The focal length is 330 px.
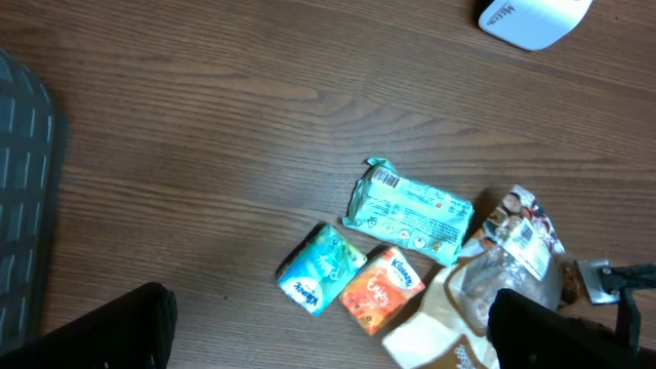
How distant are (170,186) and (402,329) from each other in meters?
0.262

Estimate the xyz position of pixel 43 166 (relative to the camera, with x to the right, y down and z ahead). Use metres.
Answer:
(-0.223, -0.015, 0.256)

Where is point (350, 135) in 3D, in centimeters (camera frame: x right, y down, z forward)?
(2.1, -5.2, 34.7)

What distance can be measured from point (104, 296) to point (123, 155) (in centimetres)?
13.1

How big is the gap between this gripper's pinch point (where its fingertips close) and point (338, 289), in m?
0.226

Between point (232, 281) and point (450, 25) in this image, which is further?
point (450, 25)

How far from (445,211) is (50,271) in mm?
371

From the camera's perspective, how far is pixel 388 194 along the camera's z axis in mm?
328

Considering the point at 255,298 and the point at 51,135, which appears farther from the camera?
the point at 255,298

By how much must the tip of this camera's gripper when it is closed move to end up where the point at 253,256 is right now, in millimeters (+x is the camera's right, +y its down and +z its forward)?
(-73, 36, 231)

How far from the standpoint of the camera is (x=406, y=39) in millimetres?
361

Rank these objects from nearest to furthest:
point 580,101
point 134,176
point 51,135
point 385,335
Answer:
point 51,135
point 134,176
point 385,335
point 580,101

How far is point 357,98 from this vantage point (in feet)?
1.145

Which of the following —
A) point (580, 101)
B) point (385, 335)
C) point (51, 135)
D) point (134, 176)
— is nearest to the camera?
point (51, 135)

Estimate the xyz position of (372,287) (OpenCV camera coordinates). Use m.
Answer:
(0.041, 0.098, 0.318)

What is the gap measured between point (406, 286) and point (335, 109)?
19.1cm

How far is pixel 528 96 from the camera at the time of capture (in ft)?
1.264

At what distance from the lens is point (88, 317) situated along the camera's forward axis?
7.0 centimetres

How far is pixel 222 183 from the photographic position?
323mm

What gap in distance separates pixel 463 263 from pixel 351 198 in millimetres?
139

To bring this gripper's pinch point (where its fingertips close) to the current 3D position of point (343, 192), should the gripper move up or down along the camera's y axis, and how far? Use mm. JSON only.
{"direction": "up", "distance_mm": 27}

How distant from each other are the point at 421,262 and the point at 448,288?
0.124 ft

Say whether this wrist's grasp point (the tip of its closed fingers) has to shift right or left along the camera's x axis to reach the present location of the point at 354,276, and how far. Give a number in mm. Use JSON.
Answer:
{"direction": "right", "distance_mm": 24}

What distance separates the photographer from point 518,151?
1.249ft

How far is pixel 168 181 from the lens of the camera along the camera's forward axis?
1.032 ft

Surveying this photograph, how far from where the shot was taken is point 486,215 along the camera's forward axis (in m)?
0.371

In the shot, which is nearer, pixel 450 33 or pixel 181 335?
pixel 181 335
